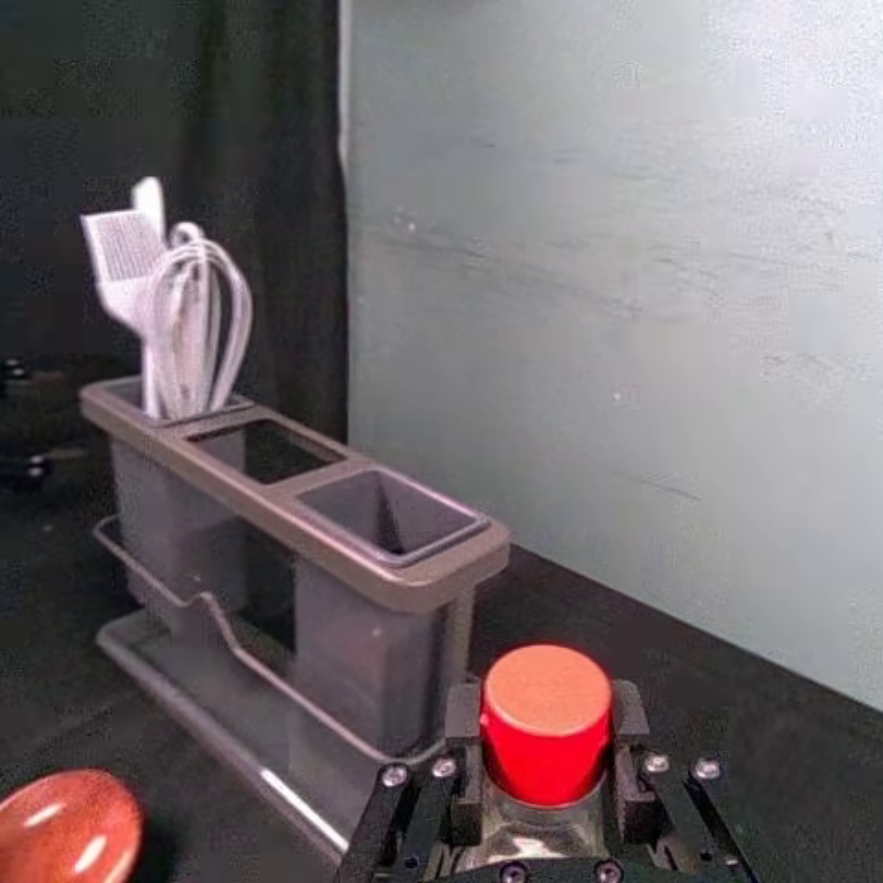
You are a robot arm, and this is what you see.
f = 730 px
Operator: Judging by the image, how wide do you think the red cap @ x=545, y=718 is? Tell me briefly.
Robot: I'd put it at 0.025 m.
Operator: what is distance of the red cap @ x=545, y=718 to the camera
Tell me briefly.
Robot: 0.133 m.
